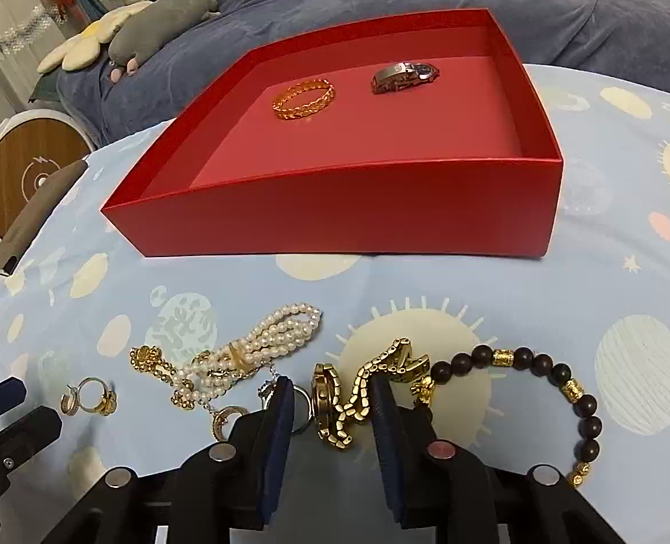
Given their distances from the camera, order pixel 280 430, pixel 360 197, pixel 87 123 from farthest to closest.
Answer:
pixel 87 123, pixel 360 197, pixel 280 430

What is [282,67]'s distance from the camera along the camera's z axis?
316mm

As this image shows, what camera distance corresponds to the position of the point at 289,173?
12.9 cm

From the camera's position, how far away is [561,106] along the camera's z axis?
0.191 meters

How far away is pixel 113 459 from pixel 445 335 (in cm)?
16.7

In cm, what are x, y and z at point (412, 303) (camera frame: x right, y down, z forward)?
(3.1, 1.3, 14.0)

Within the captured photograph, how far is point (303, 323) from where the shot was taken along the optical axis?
0.467ft

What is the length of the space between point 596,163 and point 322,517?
0.220 meters

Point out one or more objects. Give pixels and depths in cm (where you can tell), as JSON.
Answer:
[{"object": "gold watch", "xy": [359, 394], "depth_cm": 11.9}, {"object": "small hoop", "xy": [230, 417]}, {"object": "gold bangle", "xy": [302, 98]}, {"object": "dark bead bracelet", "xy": [544, 363]}, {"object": "red box", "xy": [347, 214], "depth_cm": 14.0}, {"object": "silver watch", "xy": [404, 77], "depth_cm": 23.8}]

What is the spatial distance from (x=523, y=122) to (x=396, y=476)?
176 mm

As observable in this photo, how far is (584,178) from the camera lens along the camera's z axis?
5.90 inches

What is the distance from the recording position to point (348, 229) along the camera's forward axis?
14.8 cm

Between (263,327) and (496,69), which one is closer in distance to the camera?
(263,327)

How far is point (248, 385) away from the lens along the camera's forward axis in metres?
0.140

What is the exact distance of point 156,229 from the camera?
183mm

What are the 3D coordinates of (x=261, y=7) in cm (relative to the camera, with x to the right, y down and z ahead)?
(-20.4, -76.3, 78.8)

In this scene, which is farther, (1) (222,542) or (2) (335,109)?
(2) (335,109)

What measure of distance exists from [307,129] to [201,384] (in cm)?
19.5
